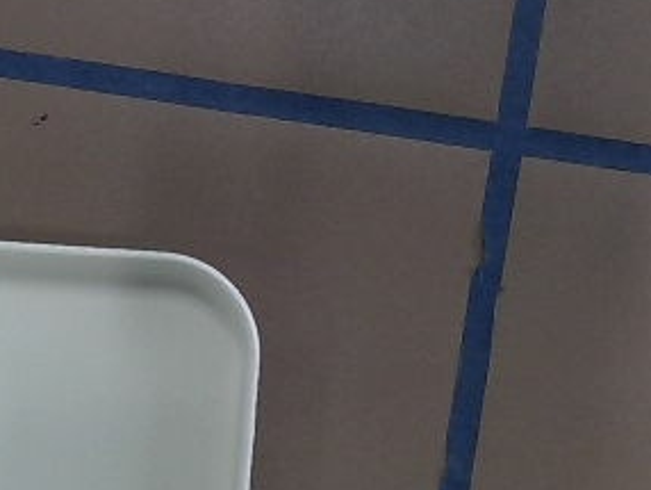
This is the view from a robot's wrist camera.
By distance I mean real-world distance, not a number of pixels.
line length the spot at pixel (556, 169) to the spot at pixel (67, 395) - 7.1 inches
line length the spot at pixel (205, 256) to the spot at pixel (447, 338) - 3.4 inches
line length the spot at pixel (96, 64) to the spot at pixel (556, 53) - 6.2 inches
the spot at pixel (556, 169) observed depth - 14.2 inches
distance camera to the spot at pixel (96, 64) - 14.3 inches
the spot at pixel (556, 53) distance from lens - 14.4 inches
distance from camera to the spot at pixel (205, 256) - 14.0 inches
